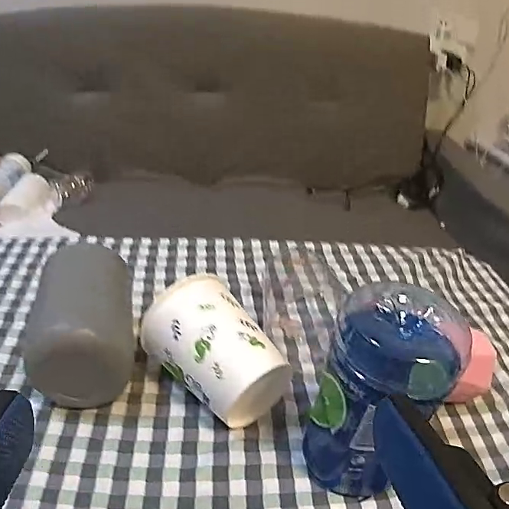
The grey cup @ <81, 324> is the destination. Which way should the white paper cup @ <196, 327> be pushed: left or right?
1. right 2. left
2
Is the width of the white paper cup @ <196, 327> larger than 90 millimeters?
1. No 2. Yes
1
Is the grey cup @ <81, 324> narrow enough for a parallel gripper with a 30 millimeters stroke?
1. Yes 2. No
2
